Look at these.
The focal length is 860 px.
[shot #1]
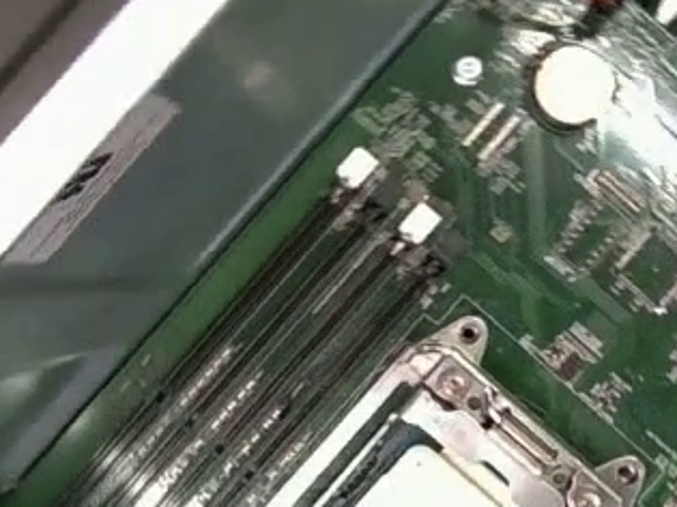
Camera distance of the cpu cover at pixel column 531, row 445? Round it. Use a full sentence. As far as I can tell, the cpu cover at pixel column 531, row 445 is 22 cm from the camera.
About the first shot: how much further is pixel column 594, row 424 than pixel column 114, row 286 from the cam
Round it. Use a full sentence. The difference in camera distance, pixel column 594, row 424 minus pixel column 114, row 286, is 5 cm.
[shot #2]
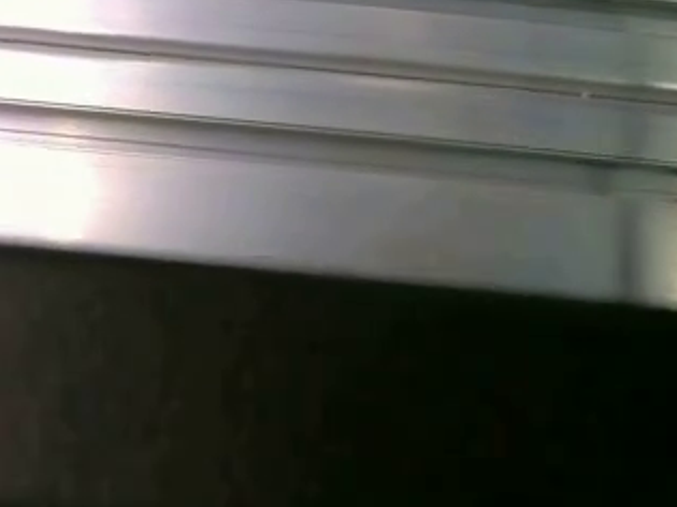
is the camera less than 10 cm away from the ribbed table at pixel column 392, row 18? No.
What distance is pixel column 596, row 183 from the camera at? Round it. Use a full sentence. The range from the camera to pixel column 596, row 183 is 21 cm.
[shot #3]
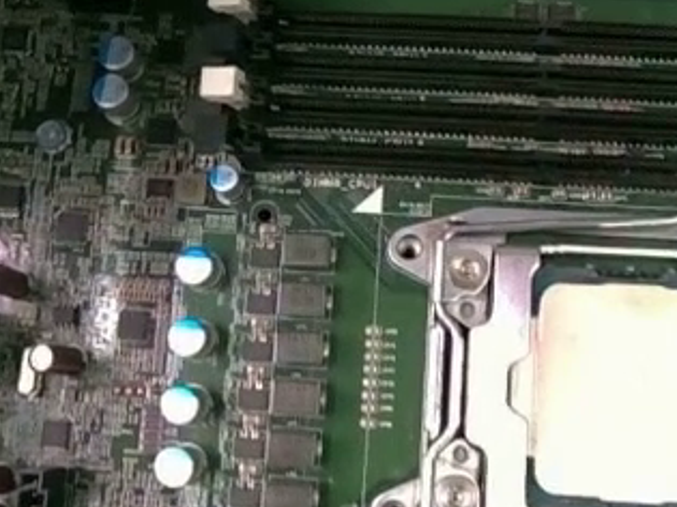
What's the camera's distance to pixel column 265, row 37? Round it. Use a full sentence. Pixel column 265, row 37 lies at roughly 18 cm from the camera.
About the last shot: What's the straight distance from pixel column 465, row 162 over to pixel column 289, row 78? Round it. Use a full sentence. Pixel column 465, row 162 and pixel column 289, row 78 are 4 cm apart.
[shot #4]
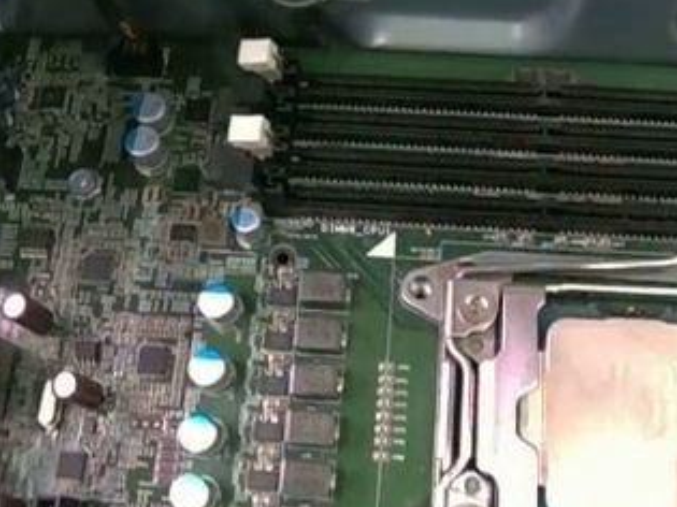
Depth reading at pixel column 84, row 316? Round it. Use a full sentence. In this image, the depth of pixel column 84, row 316 is roughly 20 cm.
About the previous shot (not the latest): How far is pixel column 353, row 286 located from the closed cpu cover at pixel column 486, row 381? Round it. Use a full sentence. A straight line from pixel column 353, row 286 to the closed cpu cover at pixel column 486, row 381 would be 3 cm long.
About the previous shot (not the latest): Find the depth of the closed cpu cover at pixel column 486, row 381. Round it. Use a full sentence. As far as I can tell, the closed cpu cover at pixel column 486, row 381 is 17 cm from the camera.
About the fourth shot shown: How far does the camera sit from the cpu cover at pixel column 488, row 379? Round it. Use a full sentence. The depth of the cpu cover at pixel column 488, row 379 is 18 cm.
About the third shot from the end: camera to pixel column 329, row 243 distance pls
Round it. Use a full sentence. The camera sees pixel column 329, row 243 at a depth of 21 cm.
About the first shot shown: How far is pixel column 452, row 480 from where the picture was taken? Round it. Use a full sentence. Seen from the camera, pixel column 452, row 480 lies at a depth of 22 cm.
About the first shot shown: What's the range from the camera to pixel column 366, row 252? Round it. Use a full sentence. Pixel column 366, row 252 appears at a camera distance of 22 cm.
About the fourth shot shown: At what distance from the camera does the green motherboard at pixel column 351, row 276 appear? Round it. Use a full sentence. From where the picture was taken, the green motherboard at pixel column 351, row 276 is about 20 cm away.
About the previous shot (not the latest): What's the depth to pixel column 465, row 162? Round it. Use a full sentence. From the lens, pixel column 465, row 162 is about 18 cm away.
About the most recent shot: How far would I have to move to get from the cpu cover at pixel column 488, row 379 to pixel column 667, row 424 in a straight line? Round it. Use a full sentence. The real-world distance between the cpu cover at pixel column 488, row 379 and pixel column 667, row 424 is approximately 4 cm.
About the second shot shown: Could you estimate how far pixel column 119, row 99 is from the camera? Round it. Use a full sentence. The estimated depth of pixel column 119, row 99 from the camera is 21 cm.
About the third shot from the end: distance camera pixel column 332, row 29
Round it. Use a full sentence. Pixel column 332, row 29 sits 21 cm from the camera.
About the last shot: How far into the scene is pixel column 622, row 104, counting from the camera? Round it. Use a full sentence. The camera sees pixel column 622, row 104 at a depth of 20 cm.
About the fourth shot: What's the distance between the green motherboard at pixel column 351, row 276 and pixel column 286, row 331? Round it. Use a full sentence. A straight line from the green motherboard at pixel column 351, row 276 to pixel column 286, row 331 would be 2 cm long.
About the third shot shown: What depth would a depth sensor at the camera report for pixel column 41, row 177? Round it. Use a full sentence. The camera's distance to pixel column 41, row 177 comes out to 20 cm.
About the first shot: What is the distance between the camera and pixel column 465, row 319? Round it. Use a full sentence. The z-distance from the camera to pixel column 465, row 319 is 22 cm.
